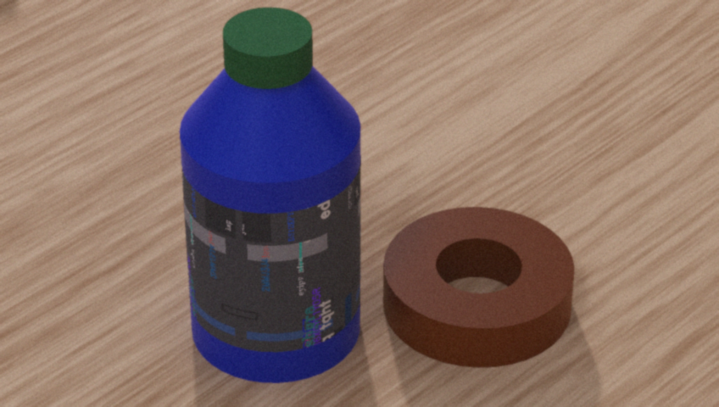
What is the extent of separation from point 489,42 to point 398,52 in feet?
0.14

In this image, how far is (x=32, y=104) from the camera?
0.89 m

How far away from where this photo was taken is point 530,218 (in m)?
0.80

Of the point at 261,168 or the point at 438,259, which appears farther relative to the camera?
the point at 438,259

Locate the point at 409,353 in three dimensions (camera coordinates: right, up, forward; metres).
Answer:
(0.018, -0.055, 0.770)

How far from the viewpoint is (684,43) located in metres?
0.93

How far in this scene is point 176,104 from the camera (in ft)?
2.94

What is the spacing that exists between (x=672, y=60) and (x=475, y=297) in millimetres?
207

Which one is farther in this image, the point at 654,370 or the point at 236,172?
the point at 654,370

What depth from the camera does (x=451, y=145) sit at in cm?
87.2

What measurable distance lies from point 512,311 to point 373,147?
0.447ft

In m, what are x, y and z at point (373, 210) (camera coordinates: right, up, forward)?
(0.006, -0.003, 0.837)

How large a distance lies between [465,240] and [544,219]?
2.08 inches

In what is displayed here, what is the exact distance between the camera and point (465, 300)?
76.5cm

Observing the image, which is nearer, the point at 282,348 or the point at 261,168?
the point at 261,168

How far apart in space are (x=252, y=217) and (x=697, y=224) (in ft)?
0.68

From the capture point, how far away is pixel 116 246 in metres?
0.82

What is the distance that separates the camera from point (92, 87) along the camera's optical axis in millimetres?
904

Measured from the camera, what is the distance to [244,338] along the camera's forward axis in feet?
2.45

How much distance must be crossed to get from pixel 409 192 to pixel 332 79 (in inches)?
3.41

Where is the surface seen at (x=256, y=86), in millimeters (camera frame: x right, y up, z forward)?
(-34, 39, 698)
